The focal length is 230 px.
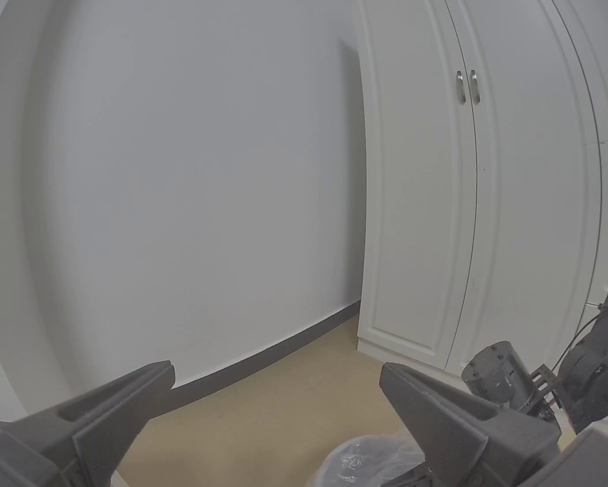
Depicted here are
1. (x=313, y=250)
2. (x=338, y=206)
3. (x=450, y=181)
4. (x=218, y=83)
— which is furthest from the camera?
(x=338, y=206)

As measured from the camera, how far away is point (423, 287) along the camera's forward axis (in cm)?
76.9

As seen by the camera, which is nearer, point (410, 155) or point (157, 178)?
point (157, 178)

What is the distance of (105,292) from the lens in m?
0.440

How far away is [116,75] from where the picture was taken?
0.388m

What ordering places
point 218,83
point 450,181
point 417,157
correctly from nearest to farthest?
1. point 218,83
2. point 450,181
3. point 417,157

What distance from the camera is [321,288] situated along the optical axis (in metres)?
1.081

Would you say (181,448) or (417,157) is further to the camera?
(417,157)

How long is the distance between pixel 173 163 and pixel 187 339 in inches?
20.90

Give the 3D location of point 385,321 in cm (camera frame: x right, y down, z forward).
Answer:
(33.8, 31.4, 88.6)

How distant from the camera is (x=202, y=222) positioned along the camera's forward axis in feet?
2.066

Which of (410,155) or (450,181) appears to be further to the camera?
(410,155)

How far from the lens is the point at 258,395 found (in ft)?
2.353

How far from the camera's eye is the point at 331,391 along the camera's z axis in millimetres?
753

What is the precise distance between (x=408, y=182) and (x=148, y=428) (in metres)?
1.204

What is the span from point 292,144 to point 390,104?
404 millimetres

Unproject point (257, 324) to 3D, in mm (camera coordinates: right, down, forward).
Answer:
(-172, 311, 826)

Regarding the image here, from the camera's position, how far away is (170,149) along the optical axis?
53.4 centimetres

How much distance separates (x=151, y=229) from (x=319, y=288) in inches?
30.22

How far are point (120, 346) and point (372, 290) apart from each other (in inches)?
35.56

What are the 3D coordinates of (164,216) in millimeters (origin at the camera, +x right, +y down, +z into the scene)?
(-374, -77, 545)

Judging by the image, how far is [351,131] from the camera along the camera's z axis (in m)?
1.137

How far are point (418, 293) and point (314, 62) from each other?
1.067 meters
